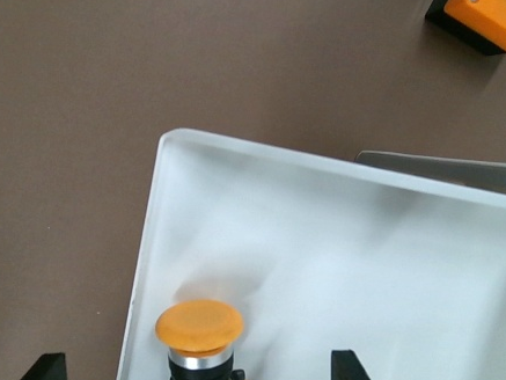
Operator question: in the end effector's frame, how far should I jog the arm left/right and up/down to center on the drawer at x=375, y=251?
Right by 83 mm and up by 26 mm

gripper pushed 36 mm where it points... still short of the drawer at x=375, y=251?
Yes

